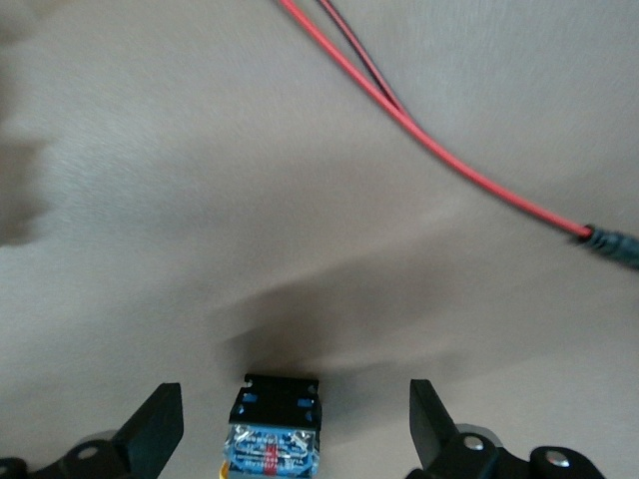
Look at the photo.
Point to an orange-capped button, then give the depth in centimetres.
This image doesn't seem to have an orange-capped button in it.
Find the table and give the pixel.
<199, 200>
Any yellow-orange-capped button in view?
no
